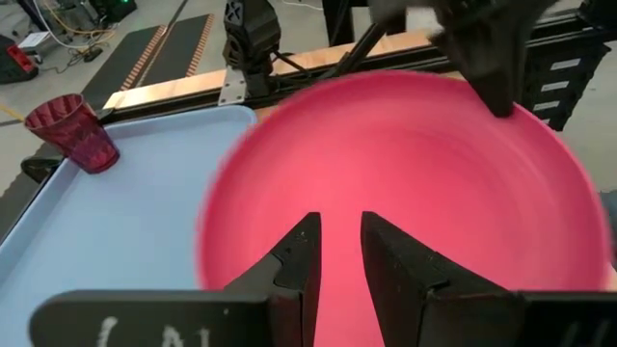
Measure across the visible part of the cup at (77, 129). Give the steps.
True span ≈ 8.5 cm
Opposite edges: (61, 152), (92, 110)
Span in the image = sqrt((92 - 61)^2 + (152 - 110)^2) = 52 px
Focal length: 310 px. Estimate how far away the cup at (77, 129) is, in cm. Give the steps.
Distance = focal length * true span / span in the image = 310 * 8.5 / 52 = 50.7 cm
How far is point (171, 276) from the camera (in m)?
0.378
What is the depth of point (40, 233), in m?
0.466
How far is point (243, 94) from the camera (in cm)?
57.9
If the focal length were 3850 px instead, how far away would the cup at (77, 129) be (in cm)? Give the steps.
Distance = focal length * true span / span in the image = 3850 * 8.5 / 52 = 629.3 cm
